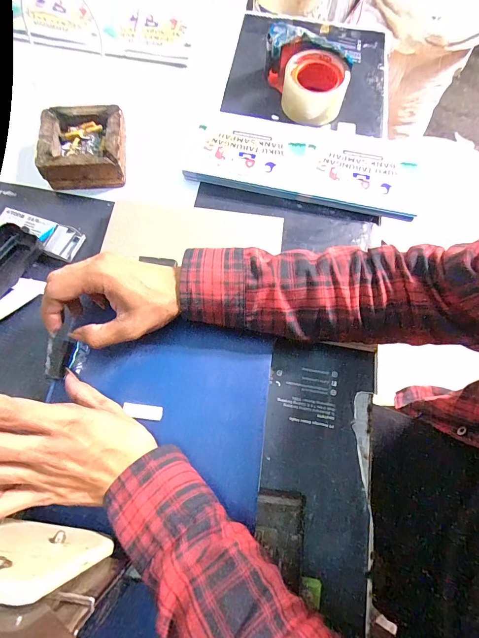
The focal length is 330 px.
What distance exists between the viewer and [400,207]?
1.49 metres

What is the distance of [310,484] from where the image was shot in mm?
325

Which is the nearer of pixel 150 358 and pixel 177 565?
pixel 177 565

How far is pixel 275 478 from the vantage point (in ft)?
1.07

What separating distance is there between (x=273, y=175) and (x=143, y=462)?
1.184 ft

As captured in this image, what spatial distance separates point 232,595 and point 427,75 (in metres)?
1.42

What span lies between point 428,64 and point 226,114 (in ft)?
3.17

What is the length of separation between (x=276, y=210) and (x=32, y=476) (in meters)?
0.37

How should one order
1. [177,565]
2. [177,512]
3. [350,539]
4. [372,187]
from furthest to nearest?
[372,187], [350,539], [177,512], [177,565]

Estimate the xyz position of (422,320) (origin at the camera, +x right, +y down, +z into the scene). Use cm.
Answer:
(16.9, 0.1, 30.4)

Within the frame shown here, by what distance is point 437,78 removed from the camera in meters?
1.09

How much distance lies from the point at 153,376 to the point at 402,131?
52.65 inches

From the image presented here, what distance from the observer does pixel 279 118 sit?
474mm

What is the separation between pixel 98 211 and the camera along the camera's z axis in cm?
42.6

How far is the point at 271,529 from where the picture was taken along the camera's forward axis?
28.9 cm

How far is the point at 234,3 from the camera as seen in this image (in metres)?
0.56

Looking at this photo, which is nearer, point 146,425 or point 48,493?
point 48,493

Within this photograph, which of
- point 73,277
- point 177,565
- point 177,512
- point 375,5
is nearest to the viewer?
point 177,565

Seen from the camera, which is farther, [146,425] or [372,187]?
[372,187]

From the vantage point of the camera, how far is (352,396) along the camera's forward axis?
13.83 inches

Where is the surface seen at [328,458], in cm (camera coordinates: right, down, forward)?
(9.0, 14.0, 33.3)

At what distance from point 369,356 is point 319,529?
0.592 ft

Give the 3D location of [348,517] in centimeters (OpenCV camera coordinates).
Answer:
(10.4, 19.0, 31.5)
